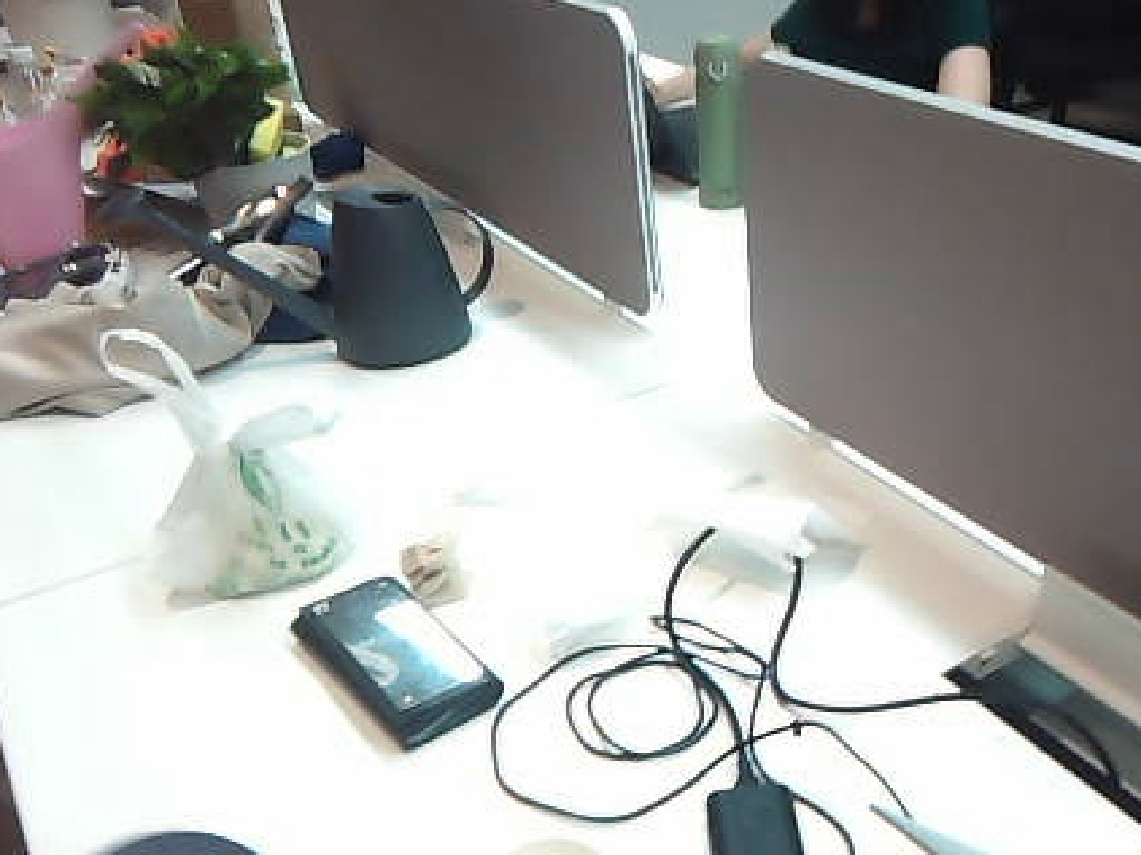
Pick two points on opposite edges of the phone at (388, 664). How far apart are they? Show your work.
Actual span ~ 8.0 cm
Edge pixels: (356, 695), (436, 619)
Apparent span = sqrt((436 - 356)**2 + (695 - 619)**2) = 110 px
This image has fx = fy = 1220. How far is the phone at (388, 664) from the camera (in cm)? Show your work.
Depth = focal length * actual span / apparent span = 1220 * 8.0 / 110 = 88.7 cm
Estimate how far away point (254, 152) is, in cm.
155.2
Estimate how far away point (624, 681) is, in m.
0.874
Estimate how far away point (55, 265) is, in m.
1.492
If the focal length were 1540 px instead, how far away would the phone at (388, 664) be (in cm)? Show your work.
Depth = focal length * actual span / apparent span = 1540 * 8.0 / 110 = 112.0 cm
